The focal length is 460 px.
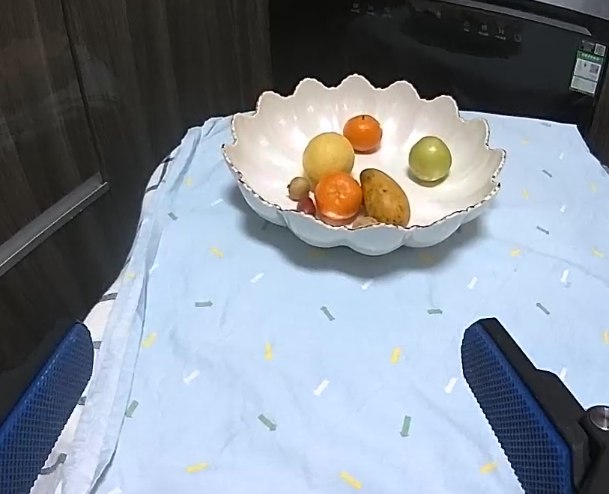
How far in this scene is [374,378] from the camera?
1.071 ft

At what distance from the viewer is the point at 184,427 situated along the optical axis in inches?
11.57

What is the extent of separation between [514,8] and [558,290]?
1.433 ft

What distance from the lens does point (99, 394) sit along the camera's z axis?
305mm

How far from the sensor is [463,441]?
28.3 centimetres

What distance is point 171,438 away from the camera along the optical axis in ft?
0.94

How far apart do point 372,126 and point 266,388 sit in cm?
32.6

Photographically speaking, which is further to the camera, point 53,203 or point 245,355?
point 53,203

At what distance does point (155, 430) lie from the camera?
0.29 metres

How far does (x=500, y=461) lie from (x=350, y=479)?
101 mm

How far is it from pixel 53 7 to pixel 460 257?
527 mm

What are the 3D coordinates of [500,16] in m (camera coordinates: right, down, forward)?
(0.299, -0.332, 0.580)

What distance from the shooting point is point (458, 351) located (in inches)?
13.46

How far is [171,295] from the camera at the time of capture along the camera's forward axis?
380 mm

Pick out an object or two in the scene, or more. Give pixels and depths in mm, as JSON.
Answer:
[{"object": "bowl", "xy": [463, 141], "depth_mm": 487}, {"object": "cloth", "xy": [358, 395], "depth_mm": 316}, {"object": "orange", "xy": [337, 197], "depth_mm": 422}]

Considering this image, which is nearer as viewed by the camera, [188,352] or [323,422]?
[323,422]

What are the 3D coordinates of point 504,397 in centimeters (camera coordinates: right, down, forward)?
(4.3, 3.3, 8.9)

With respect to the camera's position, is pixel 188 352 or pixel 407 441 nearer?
pixel 407 441
